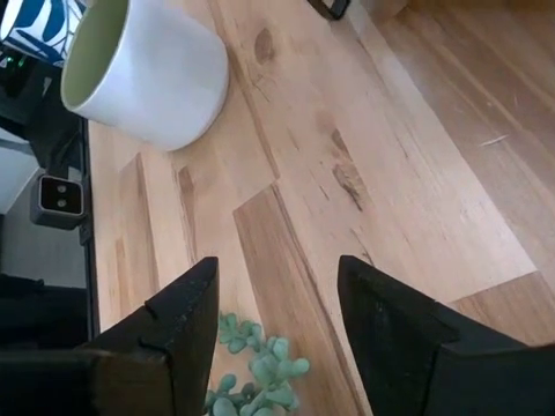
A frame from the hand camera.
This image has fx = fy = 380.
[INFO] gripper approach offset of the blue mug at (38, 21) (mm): 316
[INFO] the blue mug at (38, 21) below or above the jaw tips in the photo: above
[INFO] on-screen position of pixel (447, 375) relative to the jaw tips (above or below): below
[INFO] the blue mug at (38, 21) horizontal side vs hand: left
